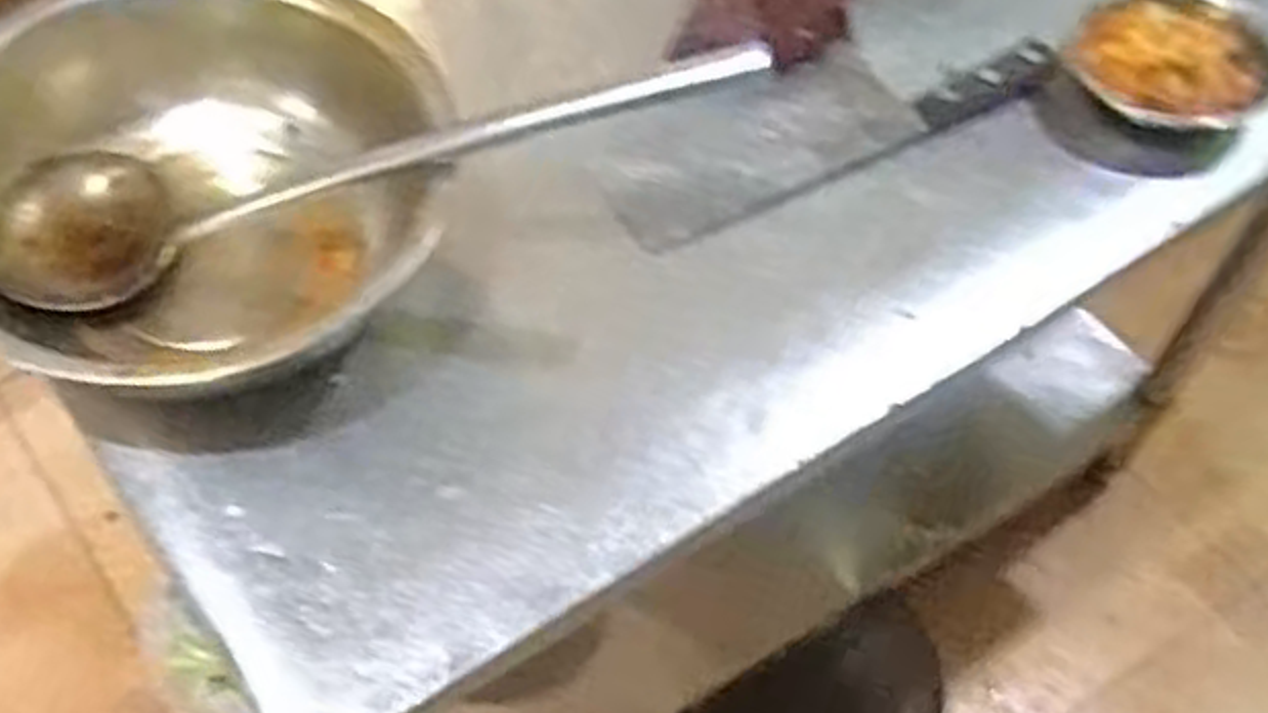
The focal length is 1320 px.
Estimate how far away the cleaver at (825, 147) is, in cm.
97.2
